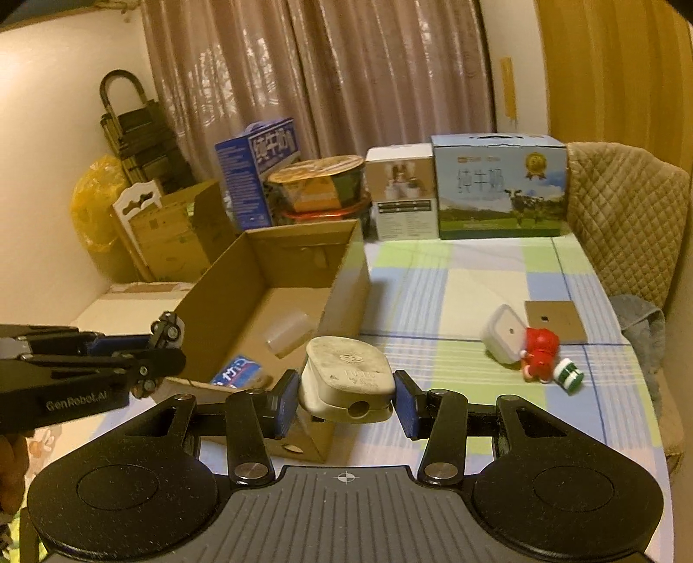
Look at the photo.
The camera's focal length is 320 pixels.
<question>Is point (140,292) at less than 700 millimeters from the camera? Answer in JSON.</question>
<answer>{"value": false}</answer>
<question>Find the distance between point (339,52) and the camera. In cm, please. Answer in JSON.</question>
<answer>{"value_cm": 120.2}</answer>
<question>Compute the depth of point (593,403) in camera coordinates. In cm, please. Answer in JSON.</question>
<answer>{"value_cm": 29.8}</answer>
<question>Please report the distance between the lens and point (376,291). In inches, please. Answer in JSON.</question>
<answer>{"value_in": 22.0}</answer>
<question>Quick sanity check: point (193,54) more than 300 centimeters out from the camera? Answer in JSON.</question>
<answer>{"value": false}</answer>
